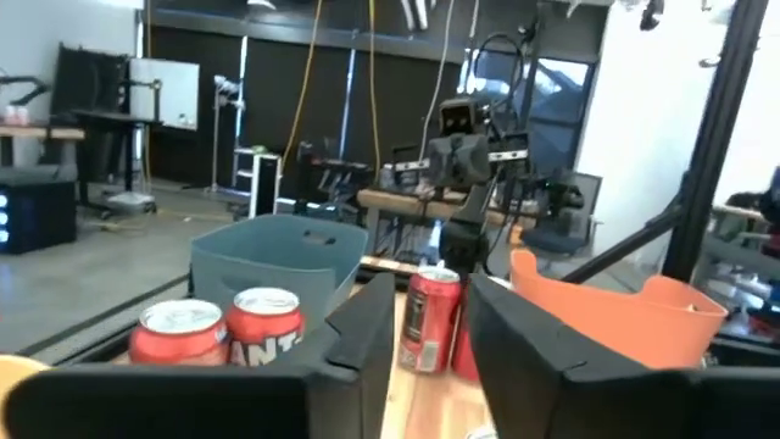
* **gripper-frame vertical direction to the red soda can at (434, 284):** down
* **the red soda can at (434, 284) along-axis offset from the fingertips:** 314 millimeters
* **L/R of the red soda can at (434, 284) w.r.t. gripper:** right
